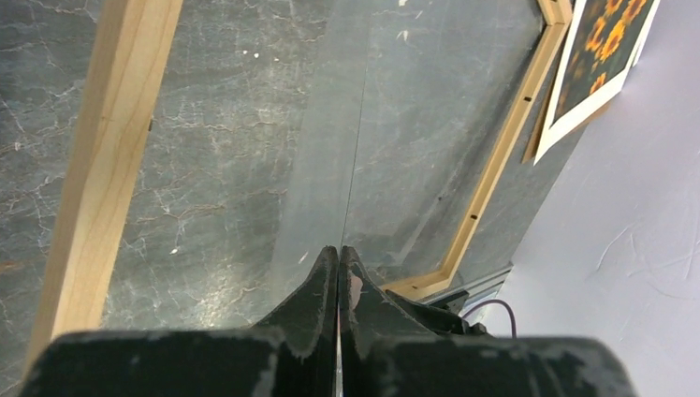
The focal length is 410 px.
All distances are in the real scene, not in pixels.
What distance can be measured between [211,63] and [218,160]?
59 millimetres

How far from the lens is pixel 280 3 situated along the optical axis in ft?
0.725

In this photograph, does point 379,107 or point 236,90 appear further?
point 379,107

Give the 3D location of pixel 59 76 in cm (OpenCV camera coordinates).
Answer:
(-12.4, -5.2, 17.0)

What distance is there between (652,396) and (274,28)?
2.894 feet

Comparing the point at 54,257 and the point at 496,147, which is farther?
the point at 496,147

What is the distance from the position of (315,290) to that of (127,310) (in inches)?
8.34

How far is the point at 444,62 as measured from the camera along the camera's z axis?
13.72 inches

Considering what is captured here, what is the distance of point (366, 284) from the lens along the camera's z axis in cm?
10.3

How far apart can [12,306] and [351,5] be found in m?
0.254

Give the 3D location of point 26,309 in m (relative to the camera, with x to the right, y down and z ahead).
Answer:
(-0.172, 0.059, 0.210)

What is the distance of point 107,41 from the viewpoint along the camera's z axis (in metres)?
0.127

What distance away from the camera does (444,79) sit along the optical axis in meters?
0.360

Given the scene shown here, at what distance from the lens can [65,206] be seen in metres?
0.140

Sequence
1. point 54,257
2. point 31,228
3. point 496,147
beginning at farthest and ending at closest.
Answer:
1. point 496,147
2. point 31,228
3. point 54,257

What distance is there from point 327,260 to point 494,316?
2.935 feet

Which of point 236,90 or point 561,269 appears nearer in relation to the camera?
point 236,90

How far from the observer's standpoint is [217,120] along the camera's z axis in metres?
0.231

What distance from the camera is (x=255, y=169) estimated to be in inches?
10.53

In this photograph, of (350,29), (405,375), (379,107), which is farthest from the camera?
(379,107)

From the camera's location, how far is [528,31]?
41.8 cm

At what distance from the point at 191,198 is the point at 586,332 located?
81.8cm

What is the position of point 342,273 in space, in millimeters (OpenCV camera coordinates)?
(-2, 21, 112)
